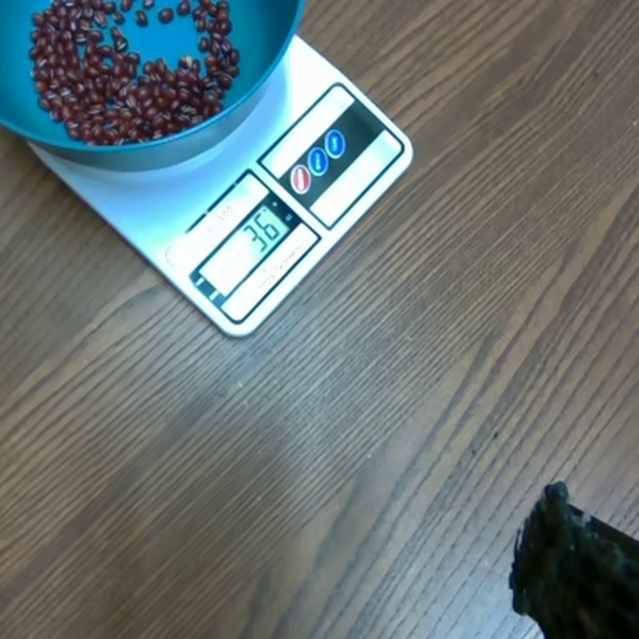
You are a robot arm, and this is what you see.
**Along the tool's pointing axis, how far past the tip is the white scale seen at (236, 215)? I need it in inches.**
Around 9.3 in to go.

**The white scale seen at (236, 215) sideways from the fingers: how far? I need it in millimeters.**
Best guess: 10 mm to the left.

